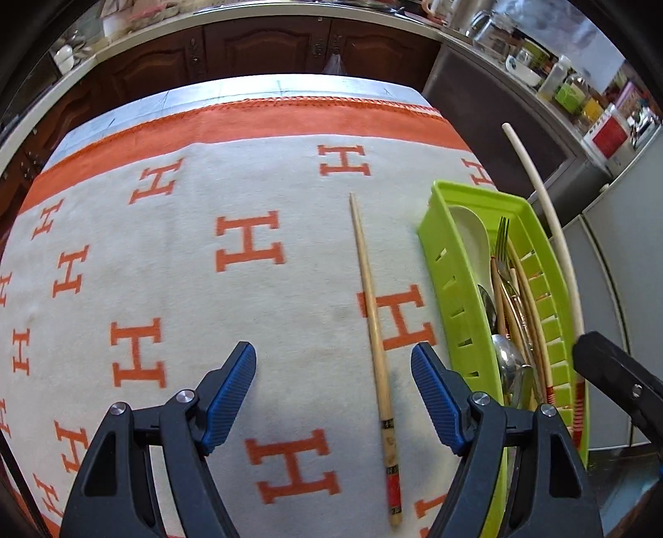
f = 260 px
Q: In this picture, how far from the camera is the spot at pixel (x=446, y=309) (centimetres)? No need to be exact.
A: 16 centimetres
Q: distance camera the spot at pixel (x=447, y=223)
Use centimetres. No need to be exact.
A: 15 centimetres
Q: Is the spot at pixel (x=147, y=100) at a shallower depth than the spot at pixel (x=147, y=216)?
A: no
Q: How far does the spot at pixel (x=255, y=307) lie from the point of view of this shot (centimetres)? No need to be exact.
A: 15 centimetres
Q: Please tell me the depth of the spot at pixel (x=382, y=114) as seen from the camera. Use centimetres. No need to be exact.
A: 27 centimetres
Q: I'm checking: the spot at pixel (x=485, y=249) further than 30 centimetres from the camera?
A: no
